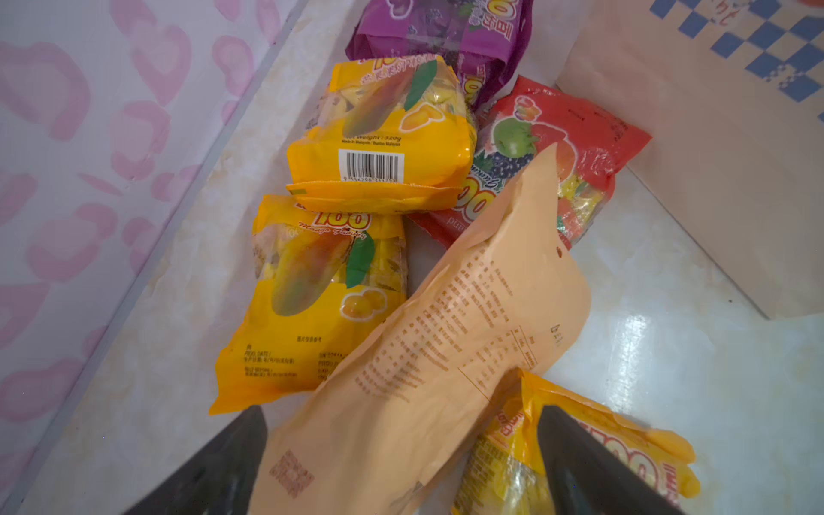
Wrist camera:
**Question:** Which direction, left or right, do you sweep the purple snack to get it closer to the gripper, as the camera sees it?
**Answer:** Left.

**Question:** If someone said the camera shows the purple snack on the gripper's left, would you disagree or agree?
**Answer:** Disagree.

